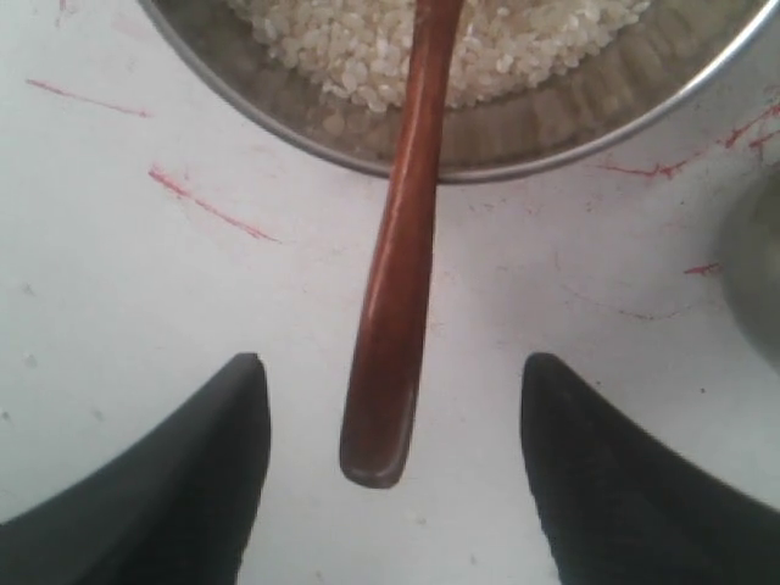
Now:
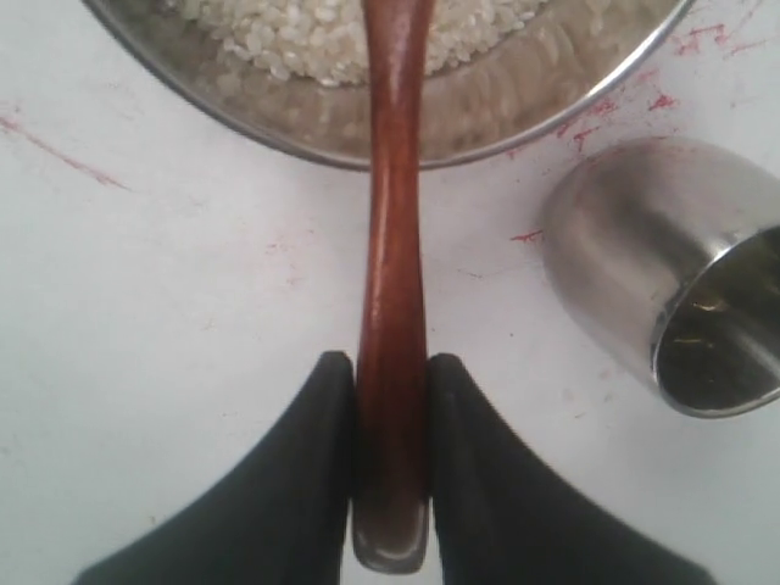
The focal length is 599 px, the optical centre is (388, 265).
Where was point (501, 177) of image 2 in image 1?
[660, 200]
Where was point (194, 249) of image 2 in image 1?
[336, 295]
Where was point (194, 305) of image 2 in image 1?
[339, 351]
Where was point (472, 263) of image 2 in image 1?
[636, 303]
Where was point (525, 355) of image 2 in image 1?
[726, 417]
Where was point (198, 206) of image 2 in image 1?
[336, 253]
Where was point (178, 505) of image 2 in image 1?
[338, 562]
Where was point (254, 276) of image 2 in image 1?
hidden
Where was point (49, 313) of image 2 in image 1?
[218, 359]
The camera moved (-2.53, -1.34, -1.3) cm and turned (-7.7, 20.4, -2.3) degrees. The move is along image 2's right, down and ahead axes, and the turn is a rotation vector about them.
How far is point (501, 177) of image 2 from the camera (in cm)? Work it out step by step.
Match in image 1: (660, 200)
Lens distortion: small
With the camera's turn undone = (660, 200) rotated by (7.7, -20.4, 2.3) degrees = (437, 132)
Disparity in x = 437 - 501 = -64 px
Pixels from centre = 437 - 388 = 49 px
Depth = (focal length * move right - pixels from centre * move ahead) / disparity = (599 * (-2.53) - 49 * (-1.3)) / (-64) = (-1515.47 - (-63.7)) / (-64) = -1451.77 / (-64) = 22.7 cm
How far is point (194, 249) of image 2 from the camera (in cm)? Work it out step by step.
Match in image 1: (336, 295)
Lens distortion: small
With the camera's turn undone = (336, 295) rotated by (7.7, -20.4, 2.3) degrees = (104, 205)
Disparity in x = 104 - 194 = -90 px
Pixels from centre = 104 - 388 = -284 px
Depth = (focal length * move right - pixels from centre * move ahead) / disparity = (599 * (-2.53) - (-284) * (-1.3)) / (-90) = (-1515.47 - 369.2) / (-90) = -1884.67 / (-90) = 20.9 cm
